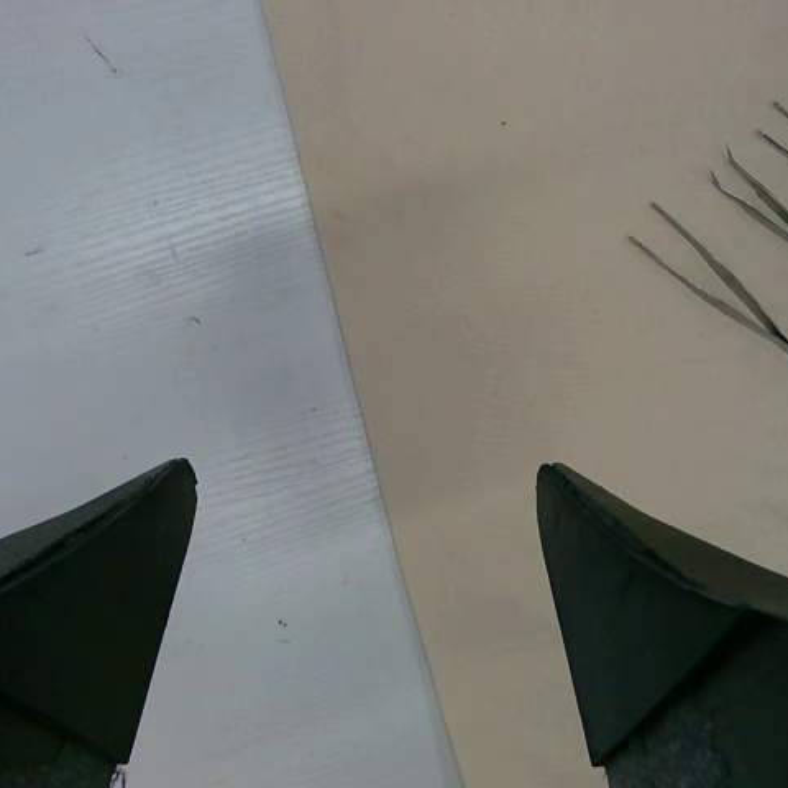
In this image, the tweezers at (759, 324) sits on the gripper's right.
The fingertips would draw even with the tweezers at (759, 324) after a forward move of 17.5 centimeters.
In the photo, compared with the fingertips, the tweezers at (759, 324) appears higher.
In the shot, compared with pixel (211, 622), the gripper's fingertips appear higher.
